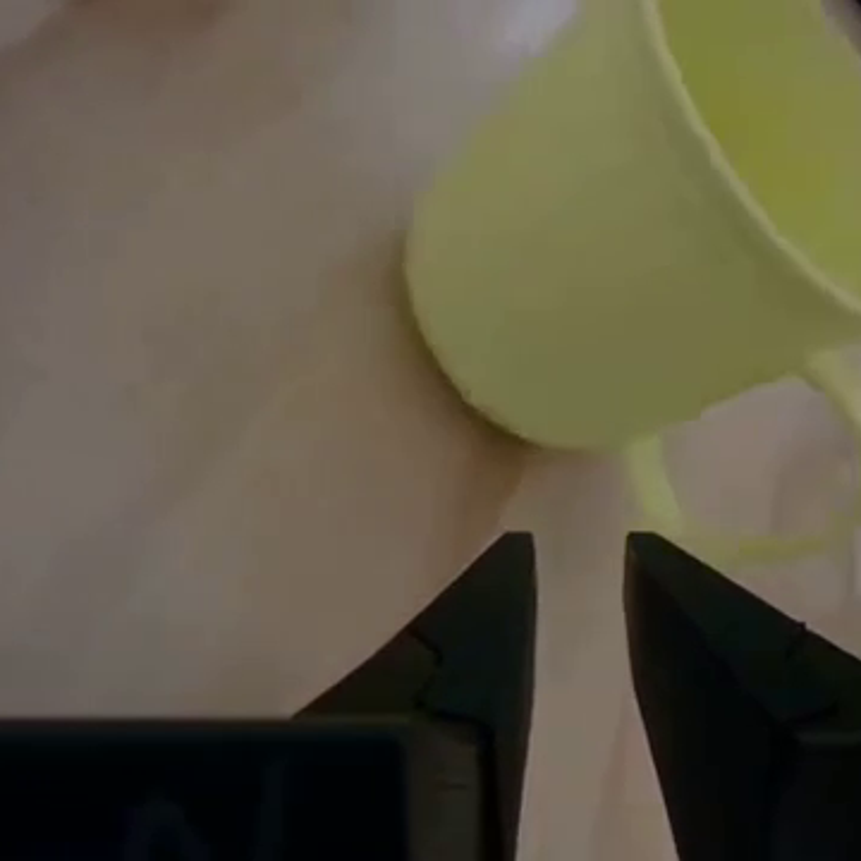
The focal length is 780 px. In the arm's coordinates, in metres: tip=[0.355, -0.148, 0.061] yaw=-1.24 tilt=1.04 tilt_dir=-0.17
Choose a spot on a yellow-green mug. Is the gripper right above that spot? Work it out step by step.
Yellow-green mug: at (670, 237)
Where the gripper would land: (353, 658)
Offset right in the image ≈ 0.006 m
Offset up in the image ≈ 0.055 m
Image right, in the arm's axes = (cos(yaw), sin(yaw)) = (cos(-1.24), sin(-1.24)) = (0.325, -0.946)
Image up, in the arm's axes = (-sin(yaw), cos(yaw)) = (0.946, 0.325)
Move = offset right · image right + offset up · image up = 0.006 · (0.325, -0.946) + 0.055 · (0.946, 0.325) = (0.054, 0.012) m
Goal = tip + move = (0.355, -0.148) + (0.054, 0.012) = (0.409, -0.136) m
Distance to move = √(0.054² + 0.012²) = 0.055 m
Lined up (within 0.02 m)? 0.055 ≥ 0.02, so no
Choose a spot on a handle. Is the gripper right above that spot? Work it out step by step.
Handle: at (831, 374)
Where the gripper would land: (353, 658)
Offset right in the image ≈ 0.046 m
Offset up in the image ≈ 0.042 m
Image right, in the arm's axes = (cos(yaw), sin(yaw)) = (cos(-1.24), sin(-1.24)) = (0.325, -0.946)
Image up, in the arm's axes = (-sin(yaw), cos(yaw)) = (0.946, 0.325)
Move = offset right · image right + offset up · image up = 0.046 · (0.325, -0.946) + 0.042 · (0.946, 0.325) = (0.055, -0.030) m
Goal = tip + move = (0.355, -0.148) + (0.055, -0.030) = (0.410, -0.178) m
Distance to move = √(0.055² + (-0.030)²) = 0.063 m
Lined up (within 0.02 m)? 0.063 ≥ 0.02, so no
